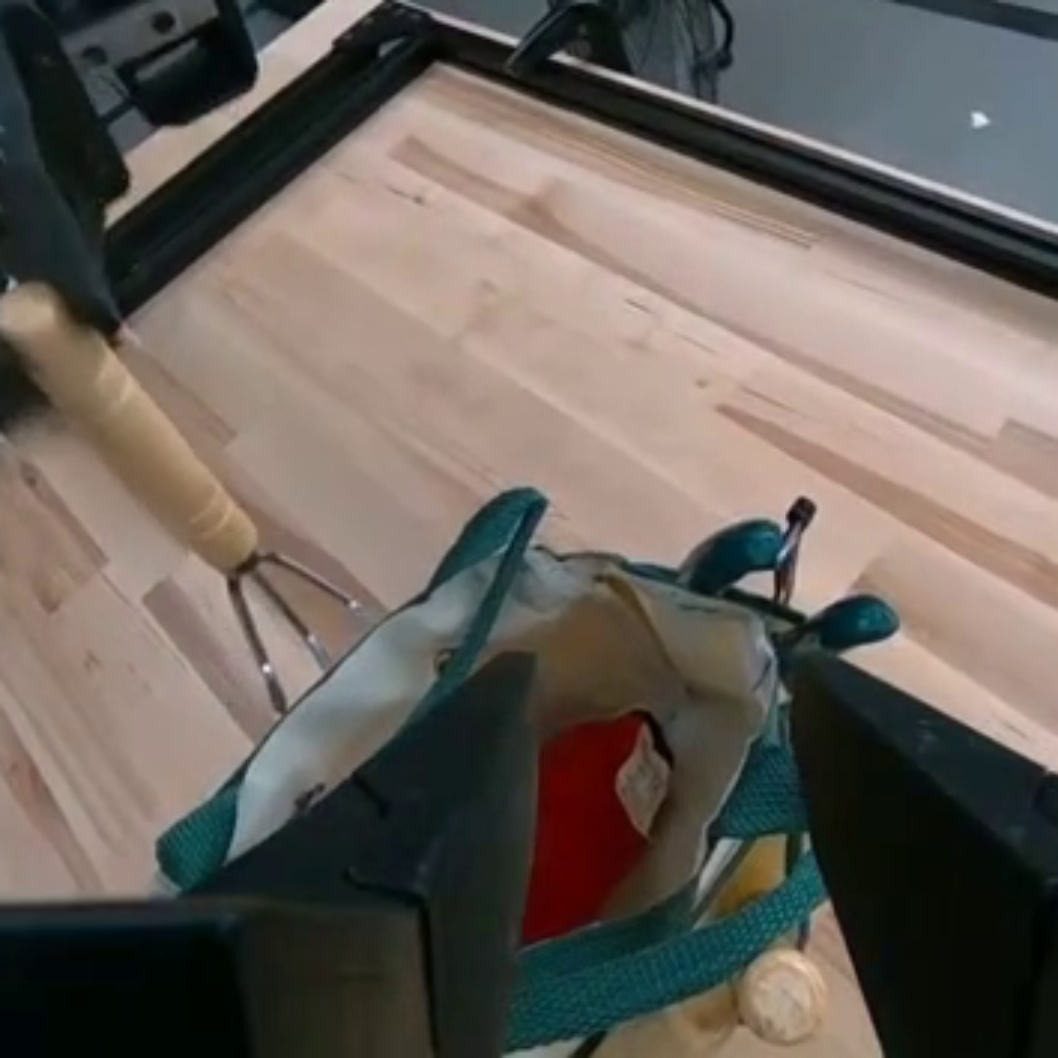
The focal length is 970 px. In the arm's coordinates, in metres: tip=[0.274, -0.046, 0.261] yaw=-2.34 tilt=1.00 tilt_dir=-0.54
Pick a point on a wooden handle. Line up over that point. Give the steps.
Wooden handle: pixel (76, 369)
Where the gripper would land: (896, 1009)
Offset right in the picture ≈ -0.132 m
Offset up in the picture ≈ 0.096 m
Picture right, in the arm's axes = (cos(yaw), sin(yaw)) = (cos(-2.34), sin(-2.34)) = (-0.696, -0.718)
Picture up, in the arm's axes = (-sin(yaw), cos(yaw)) = (0.718, -0.696)
Move = offset right × picture right + offset up × picture up = -0.132 × (-0.696, -0.718) + 0.096 × (0.718, -0.696) = (0.161, 0.028) m
Target = tip + move = (0.274, -0.046) + (0.161, 0.028) = (0.435, -0.018) m
Length of the move = √(0.161² + 0.028²) = 0.163 m
Lined up before the move (within 0.02 m)? 0.163 ≥ 0.02, so no
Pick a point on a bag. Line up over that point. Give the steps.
Bag: pixel (653, 650)
Where the gripper would land: (896, 1009)
Offset right in the picture ≈ -0.041 m
Offset up in the picture ≈ 0.074 m
Picture right, in the arm's axes = (cos(yaw), sin(yaw)) = (cos(-2.34), sin(-2.34)) = (-0.696, -0.718)
Picture up, in the arm's axes = (-sin(yaw), cos(yaw)) = (0.718, -0.696)
Move = offset right × picture right + offset up × picture up = -0.041 × (-0.696, -0.718) + 0.074 × (0.718, -0.696) = (0.082, -0.022) m
Target = tip + move = (0.274, -0.046) + (0.082, -0.022) = (0.356, -0.068) m
Length of the move = √(0.082² + (-0.022)²) = 0.085 m
Lined up before the move (within 0.02 m)? 0.085 ≥ 0.02, so no
